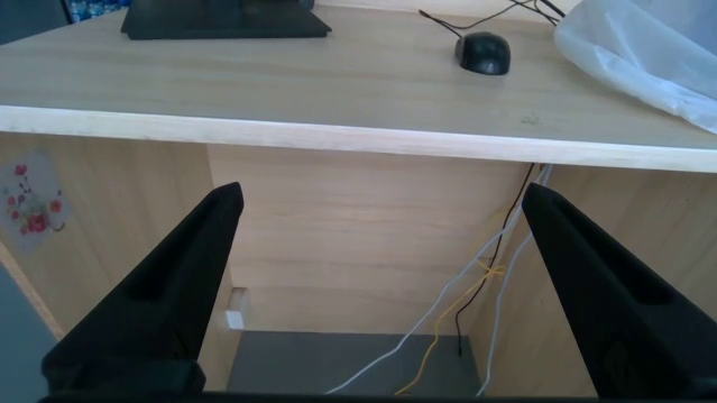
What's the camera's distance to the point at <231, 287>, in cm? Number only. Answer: 97.8
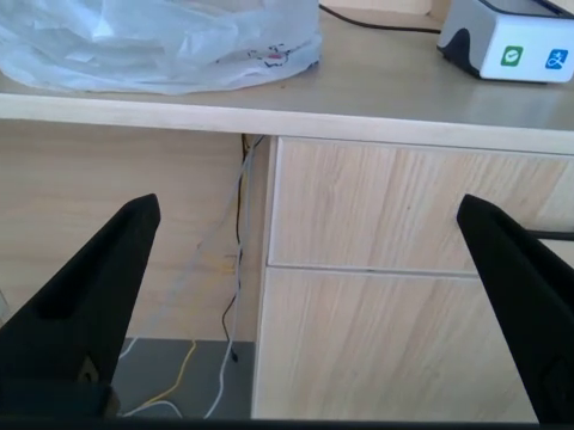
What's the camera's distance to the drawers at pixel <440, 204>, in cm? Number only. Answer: 30.3
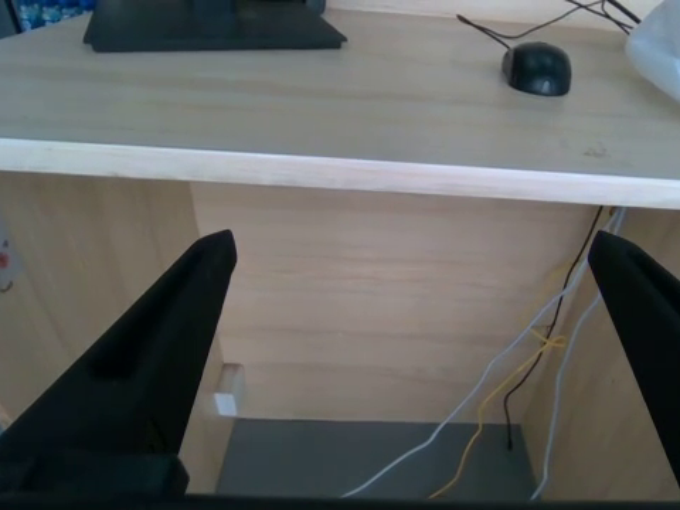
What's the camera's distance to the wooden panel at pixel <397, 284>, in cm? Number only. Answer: 87.1
